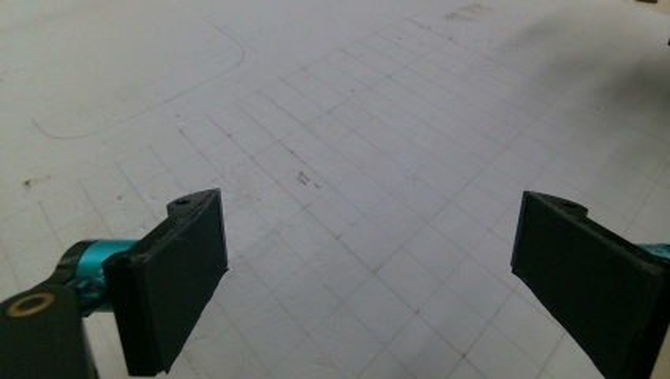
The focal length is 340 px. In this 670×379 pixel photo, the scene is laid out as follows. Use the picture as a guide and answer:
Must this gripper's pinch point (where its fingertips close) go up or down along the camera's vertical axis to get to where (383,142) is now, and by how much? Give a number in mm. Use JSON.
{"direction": "up", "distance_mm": 34}

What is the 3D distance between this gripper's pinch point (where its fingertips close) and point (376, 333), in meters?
0.058

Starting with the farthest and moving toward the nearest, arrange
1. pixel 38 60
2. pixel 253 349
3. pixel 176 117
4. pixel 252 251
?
pixel 38 60
pixel 176 117
pixel 252 251
pixel 253 349

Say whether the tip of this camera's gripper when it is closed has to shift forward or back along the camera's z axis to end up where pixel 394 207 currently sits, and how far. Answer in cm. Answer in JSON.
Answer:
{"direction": "forward", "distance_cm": 6.5}

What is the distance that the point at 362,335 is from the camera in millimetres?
136

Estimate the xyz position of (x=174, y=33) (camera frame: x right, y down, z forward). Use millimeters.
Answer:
(-130, -126, 278)

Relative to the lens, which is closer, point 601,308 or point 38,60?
point 601,308

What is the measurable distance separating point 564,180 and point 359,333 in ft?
0.484

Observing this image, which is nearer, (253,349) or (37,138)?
(253,349)

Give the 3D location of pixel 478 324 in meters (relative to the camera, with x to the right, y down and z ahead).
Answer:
(0.060, 0.056, 0.141)

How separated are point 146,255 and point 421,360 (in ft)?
0.363

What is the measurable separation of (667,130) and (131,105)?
34.8 cm

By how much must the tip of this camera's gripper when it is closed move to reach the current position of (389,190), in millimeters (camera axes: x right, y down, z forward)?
(19, -6, 71)

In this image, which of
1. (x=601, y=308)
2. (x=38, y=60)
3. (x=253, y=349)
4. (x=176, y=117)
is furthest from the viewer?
(x=38, y=60)

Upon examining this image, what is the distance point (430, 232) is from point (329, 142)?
79 mm

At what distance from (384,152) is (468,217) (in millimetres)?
59

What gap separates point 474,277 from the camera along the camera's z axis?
0.154 m

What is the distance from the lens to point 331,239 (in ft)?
0.536

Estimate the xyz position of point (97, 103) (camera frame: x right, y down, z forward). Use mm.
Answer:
(-154, -55, 220)

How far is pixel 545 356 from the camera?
134 mm

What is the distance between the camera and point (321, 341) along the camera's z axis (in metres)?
0.134

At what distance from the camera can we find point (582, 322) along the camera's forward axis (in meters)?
0.072

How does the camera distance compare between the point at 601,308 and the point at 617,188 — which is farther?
the point at 617,188

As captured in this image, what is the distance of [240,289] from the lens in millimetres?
146

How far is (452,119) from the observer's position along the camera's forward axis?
22.5 centimetres

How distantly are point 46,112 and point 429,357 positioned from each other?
25.9cm

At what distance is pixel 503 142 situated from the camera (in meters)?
0.212
